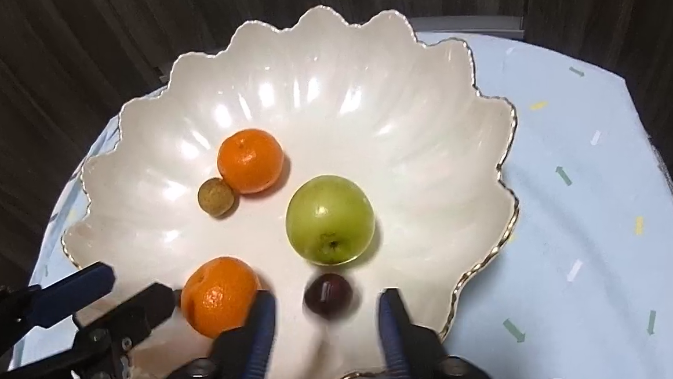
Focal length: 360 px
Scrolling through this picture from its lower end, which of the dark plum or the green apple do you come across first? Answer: The dark plum.
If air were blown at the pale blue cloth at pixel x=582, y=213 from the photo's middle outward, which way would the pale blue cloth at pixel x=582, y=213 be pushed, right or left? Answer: Right.
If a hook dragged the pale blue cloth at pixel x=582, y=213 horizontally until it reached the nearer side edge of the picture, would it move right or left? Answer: Right.
